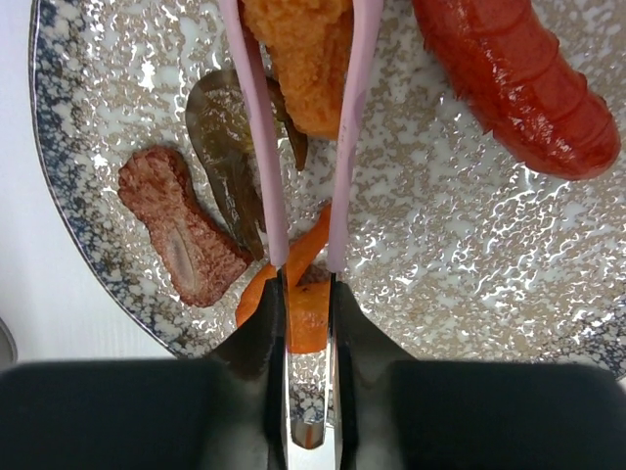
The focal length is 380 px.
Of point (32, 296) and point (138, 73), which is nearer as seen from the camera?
point (138, 73)

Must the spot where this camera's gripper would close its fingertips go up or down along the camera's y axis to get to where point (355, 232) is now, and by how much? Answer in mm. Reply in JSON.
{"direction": "up", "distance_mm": 22}

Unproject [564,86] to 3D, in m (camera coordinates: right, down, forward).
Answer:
(0.071, -0.044, 0.108)

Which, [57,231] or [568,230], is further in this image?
[57,231]

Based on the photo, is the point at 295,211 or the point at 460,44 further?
the point at 295,211

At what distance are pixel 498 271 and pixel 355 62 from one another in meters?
0.111

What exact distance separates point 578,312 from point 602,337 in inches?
0.60

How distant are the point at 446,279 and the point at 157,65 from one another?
0.149 m

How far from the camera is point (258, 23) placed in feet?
0.349

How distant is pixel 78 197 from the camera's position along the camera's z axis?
16.8 cm

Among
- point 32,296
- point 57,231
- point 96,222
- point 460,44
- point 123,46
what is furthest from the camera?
point 32,296

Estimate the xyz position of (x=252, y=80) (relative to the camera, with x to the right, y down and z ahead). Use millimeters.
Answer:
(-20, -49, 117)

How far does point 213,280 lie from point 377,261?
77mm

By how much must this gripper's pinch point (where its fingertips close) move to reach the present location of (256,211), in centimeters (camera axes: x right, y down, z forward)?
(-2.4, -3.1, 1.2)

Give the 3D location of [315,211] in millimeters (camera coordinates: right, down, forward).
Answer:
(-1, -12, 165)

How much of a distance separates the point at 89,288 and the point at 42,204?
2.09 inches

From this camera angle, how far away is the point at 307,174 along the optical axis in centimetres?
15.7

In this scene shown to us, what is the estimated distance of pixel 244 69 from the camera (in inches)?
4.56

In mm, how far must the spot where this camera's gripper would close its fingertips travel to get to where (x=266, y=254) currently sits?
35

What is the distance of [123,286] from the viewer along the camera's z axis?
0.620 feet

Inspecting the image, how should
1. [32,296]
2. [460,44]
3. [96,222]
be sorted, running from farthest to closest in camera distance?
[32,296], [96,222], [460,44]

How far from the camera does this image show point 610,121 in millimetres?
114

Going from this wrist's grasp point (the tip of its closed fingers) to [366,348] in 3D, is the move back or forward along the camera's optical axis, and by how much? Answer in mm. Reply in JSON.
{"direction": "back", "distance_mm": 67}

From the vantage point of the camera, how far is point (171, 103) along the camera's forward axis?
151mm

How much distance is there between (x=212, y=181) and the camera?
155 mm

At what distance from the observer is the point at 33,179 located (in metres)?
0.186

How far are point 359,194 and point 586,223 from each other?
9.1 cm
